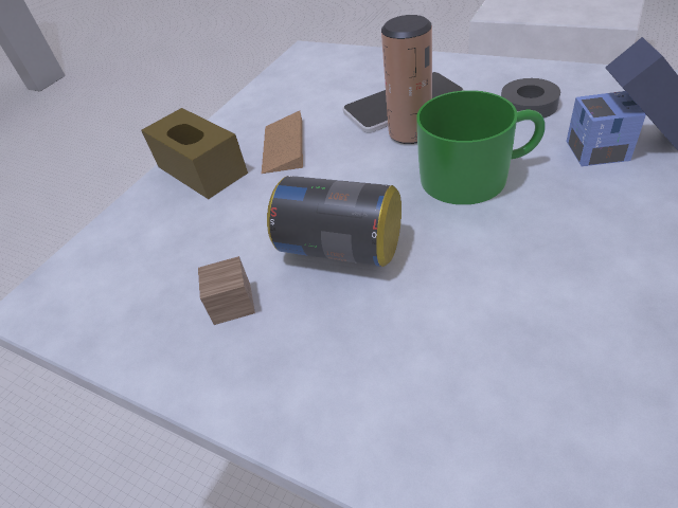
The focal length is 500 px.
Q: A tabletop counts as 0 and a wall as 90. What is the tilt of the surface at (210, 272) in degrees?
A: ~0°
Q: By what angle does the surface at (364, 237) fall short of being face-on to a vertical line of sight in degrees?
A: ~65°
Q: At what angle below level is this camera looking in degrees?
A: ~45°
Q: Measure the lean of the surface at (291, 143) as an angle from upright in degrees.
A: ~72°
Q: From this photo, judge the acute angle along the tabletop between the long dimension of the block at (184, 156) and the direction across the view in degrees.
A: ~44°
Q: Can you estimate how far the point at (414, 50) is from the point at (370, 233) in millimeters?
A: ~223 millimetres
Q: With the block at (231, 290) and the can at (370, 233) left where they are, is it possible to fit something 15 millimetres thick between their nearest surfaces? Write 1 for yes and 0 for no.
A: 1
